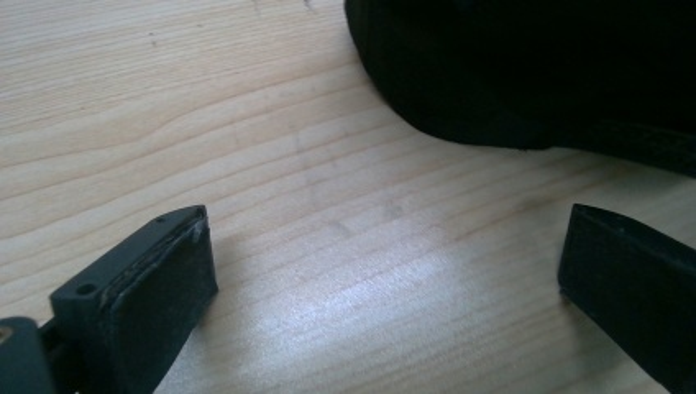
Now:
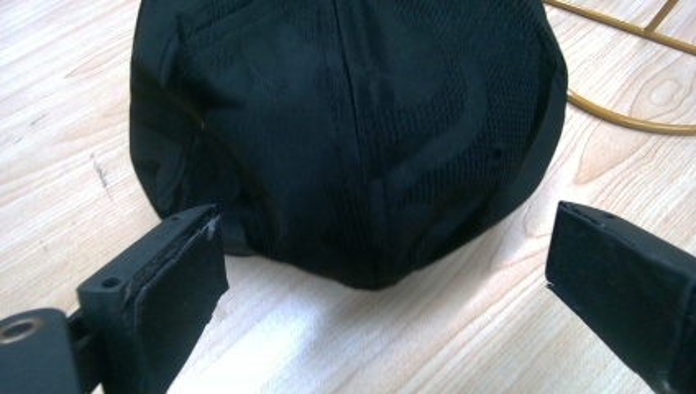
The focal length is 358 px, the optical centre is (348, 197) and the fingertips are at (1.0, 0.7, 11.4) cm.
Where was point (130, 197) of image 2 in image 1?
[284, 18]
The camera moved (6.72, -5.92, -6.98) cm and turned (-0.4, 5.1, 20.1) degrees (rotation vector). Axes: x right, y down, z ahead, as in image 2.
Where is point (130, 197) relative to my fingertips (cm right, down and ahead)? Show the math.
Same point in image 1: (284, 18)
Lens distortion: small
Without the rotation = (284, 18) rotated by (0.4, -5.1, -20.1) degrees = (190, 49)
Disparity in y = 49 - 197 = -148 px
Pixels from centre = 49 - 197 = -148 px
Depth = (focal length · move down - pixels from centre · move ahead) / disparity = (358 · (-5.92) - (-148) · (-6.98)) / (-148) = (-2119.36 - 1033.04) / (-148) = -3152.4 / (-148) = 21.3 cm
Right of the camera = (x - centre x) · depth / focal length = (130 - 348) · 21.3 / 358 = -13.0 cm
Down from the camera = (y - centre y) · depth / focal length = (197 - 197) · 21.3 / 358 = 0.0 cm
Offset = (right, down, depth) - fingertips = (-13.0, 0.0, 21.3) - (1.0, 0.7, 11.4) = (-14.0, -0.7, 9.9) cm
Between the fingers? no
